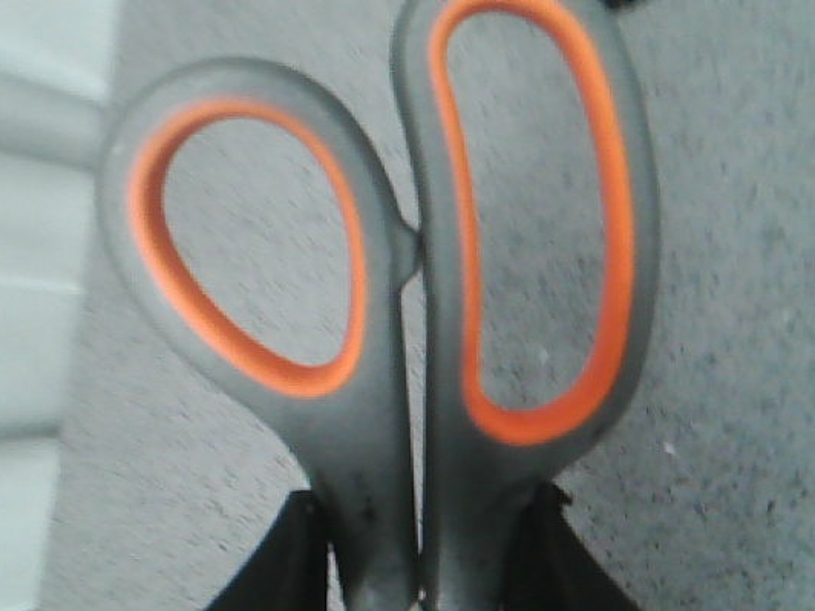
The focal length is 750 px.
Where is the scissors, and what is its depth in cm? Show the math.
Position in the image: (425, 604)
Endpoints: (179, 354), (631, 393)
Size in the image = sqrt((631 - 179)^2 + (393 - 354)^2) = 454 px
Real size ≈ 6.6 cm
Distance from the camera = focal length * real size / size in the image = 750 * 6.6 / 454 = 10.9 cm
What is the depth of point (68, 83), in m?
0.43
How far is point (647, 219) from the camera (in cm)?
10.8
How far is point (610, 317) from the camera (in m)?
0.11
